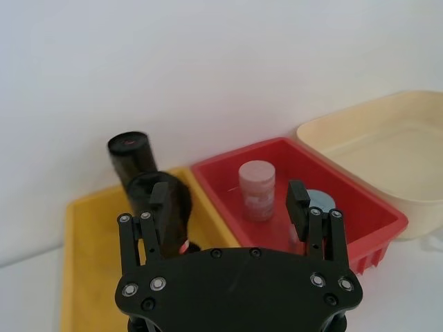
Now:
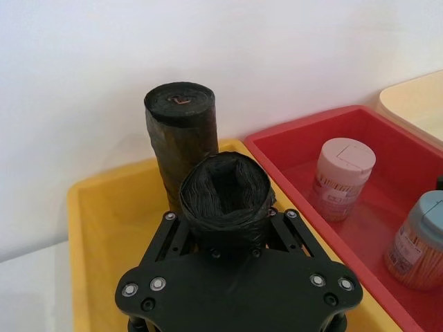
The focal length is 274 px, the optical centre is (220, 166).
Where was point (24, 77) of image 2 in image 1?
[40, 134]
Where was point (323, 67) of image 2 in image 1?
[243, 113]
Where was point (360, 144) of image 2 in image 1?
[266, 164]
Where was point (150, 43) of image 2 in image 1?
[115, 109]
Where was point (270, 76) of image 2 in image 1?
[202, 122]
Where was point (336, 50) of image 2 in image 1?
[251, 101]
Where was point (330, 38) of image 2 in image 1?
[243, 94]
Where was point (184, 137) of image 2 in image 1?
[127, 163]
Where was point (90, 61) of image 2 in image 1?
[78, 123]
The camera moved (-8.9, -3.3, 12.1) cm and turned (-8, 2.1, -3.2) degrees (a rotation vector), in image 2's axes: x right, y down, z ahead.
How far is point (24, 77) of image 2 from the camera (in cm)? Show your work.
Match in image 1: (40, 134)
Lens distortion: small
With the camera's turn undone = (40, 134) rotated by (8, -2.1, 3.2) degrees = (23, 82)
Disparity in y = 82 - 77 = 5 px, too small to triangulate
Estimated depth: about 19.7 cm
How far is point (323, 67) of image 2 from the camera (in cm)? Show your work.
Match in image 1: (243, 113)
Lens distortion: small
With the camera's turn undone = (243, 113) rotated by (8, -2.1, 3.2) degrees = (238, 73)
Disparity in x = 238 - 323 = -85 px
Pixels from centre = 238 - 220 = 18 px
Depth = (focal length * move right - pixels from centre * move ahead) / disparity = (274 * (-8.9) - 18 * 12.1) / (-85) = (-2438.6 - 217.8) / (-85) = -2656.4 / (-85) = 31.3 cm
